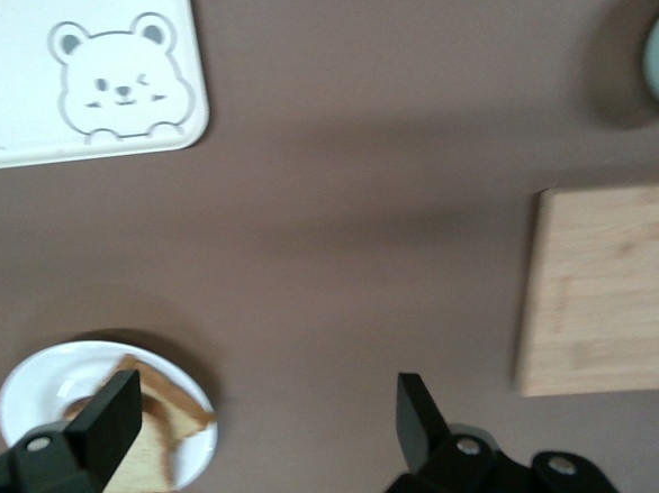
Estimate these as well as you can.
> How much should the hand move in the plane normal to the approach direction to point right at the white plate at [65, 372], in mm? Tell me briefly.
Go 239 mm to the left and 132 mm down.
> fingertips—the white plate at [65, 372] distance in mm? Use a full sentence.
The white plate at [65, 372] is located 396 mm from the end effector's fingertips.
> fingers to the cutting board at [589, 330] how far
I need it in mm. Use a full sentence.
The separation between the fingertips and the cutting board at [589, 330] measures 431 mm.
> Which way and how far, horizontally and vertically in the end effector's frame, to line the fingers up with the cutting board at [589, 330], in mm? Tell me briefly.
Shift 317 mm to the right and 85 mm down.
